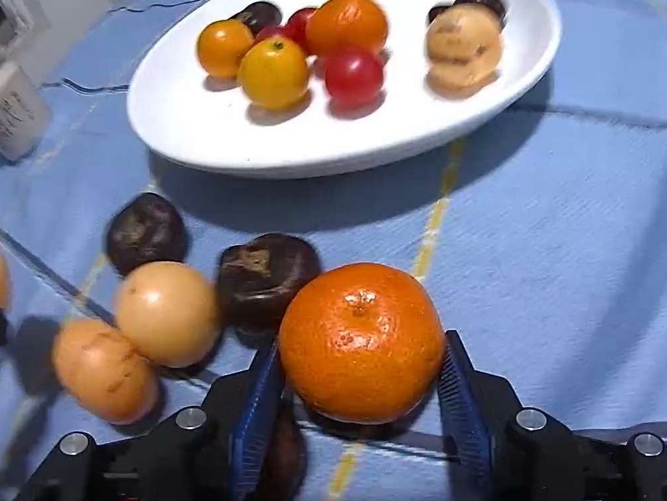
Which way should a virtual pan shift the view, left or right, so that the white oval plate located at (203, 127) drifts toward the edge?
right
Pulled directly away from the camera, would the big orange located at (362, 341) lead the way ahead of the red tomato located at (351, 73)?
no
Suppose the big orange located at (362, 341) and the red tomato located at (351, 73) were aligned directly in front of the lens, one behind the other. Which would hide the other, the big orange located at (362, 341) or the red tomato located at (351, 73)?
the big orange
